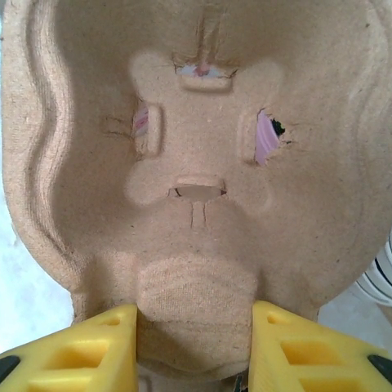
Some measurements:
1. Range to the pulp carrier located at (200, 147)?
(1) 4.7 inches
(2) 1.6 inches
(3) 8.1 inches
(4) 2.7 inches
1
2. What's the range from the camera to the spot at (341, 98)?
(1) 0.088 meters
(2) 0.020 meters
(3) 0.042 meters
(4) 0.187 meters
1
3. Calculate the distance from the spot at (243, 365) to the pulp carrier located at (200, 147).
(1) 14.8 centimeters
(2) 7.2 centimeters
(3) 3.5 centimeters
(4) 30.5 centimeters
2
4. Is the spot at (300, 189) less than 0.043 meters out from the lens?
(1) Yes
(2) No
2
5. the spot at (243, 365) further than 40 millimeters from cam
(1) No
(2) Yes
2
